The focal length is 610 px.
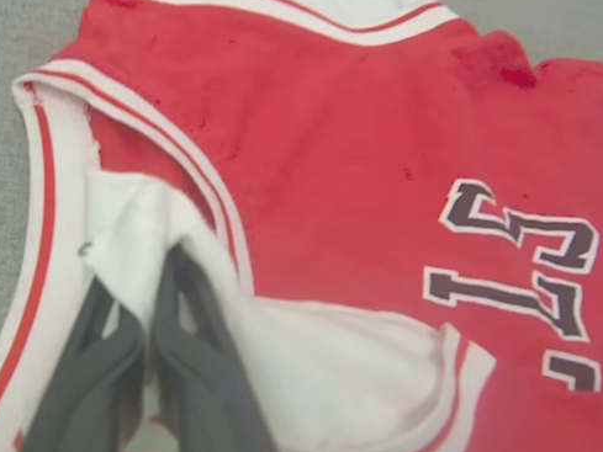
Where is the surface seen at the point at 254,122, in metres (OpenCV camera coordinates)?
(-0.018, -0.040, 0.230)

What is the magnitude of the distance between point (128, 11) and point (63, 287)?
0.416 ft

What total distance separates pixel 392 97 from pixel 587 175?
0.10 m

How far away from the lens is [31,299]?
0.534 feet

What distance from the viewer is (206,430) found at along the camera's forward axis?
68 mm

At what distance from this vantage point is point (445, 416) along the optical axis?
6.97 inches

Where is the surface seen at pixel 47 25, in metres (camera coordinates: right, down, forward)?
(-0.102, -0.083, 0.230)

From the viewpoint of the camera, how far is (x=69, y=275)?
16.8 centimetres

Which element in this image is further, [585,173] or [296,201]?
[585,173]

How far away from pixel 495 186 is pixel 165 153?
0.14 meters

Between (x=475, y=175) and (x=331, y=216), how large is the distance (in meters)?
0.07

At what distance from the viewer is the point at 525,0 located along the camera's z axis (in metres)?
0.39

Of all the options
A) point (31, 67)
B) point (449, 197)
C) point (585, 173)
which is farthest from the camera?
point (585, 173)

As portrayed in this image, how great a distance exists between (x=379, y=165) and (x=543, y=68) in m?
0.14

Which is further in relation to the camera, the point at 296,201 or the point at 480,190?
the point at 480,190

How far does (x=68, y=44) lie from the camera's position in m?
0.22

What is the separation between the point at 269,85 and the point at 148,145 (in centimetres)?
6.1

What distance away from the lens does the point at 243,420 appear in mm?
69

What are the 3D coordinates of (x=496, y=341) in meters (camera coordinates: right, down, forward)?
(0.063, 0.038, 0.216)

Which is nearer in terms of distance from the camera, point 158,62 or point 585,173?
point 158,62

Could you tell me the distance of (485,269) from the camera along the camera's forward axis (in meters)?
0.23

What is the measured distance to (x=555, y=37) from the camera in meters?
0.37

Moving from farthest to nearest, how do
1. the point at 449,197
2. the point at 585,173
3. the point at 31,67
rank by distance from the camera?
the point at 585,173 > the point at 449,197 > the point at 31,67
